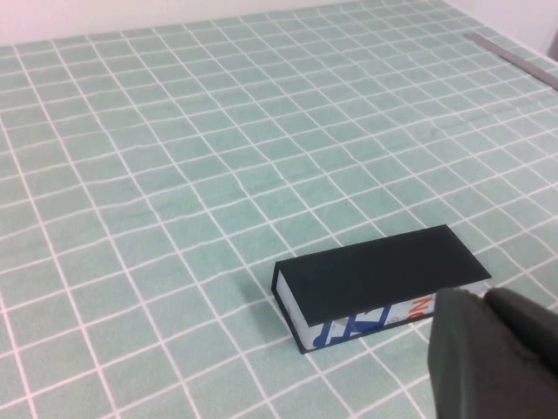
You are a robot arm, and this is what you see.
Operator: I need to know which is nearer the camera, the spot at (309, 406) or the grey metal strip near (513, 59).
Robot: spot at (309, 406)
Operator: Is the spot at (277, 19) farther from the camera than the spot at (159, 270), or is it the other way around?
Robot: spot at (277, 19)
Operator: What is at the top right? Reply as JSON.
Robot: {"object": "thin grey strip"}
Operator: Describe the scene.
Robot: A pale green surface with a grid of light pinkish lines fills most of the view. A small box rests on it, with a black top and blue lettering on its white side. Part of a dark gripper shows at the lower right, and a thin grey strip lies near the top right.
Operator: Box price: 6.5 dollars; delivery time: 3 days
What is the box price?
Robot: 6.5 dollars
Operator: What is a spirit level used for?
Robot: It shows whether a surface is level or upright.
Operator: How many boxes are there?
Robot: Just one
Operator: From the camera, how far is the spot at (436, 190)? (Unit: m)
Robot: 0.517
